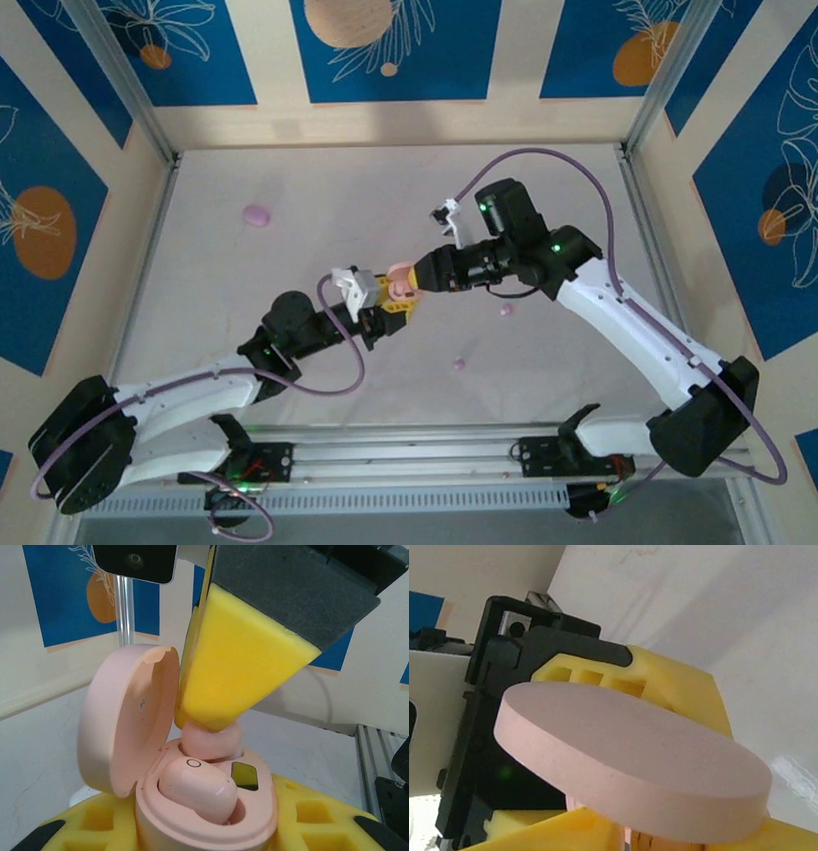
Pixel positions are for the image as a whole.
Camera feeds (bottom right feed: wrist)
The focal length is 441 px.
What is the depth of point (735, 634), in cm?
41.5
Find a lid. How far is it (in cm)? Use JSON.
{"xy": [630, 759], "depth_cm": 7.6}
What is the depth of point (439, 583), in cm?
65.9
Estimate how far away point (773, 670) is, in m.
0.380
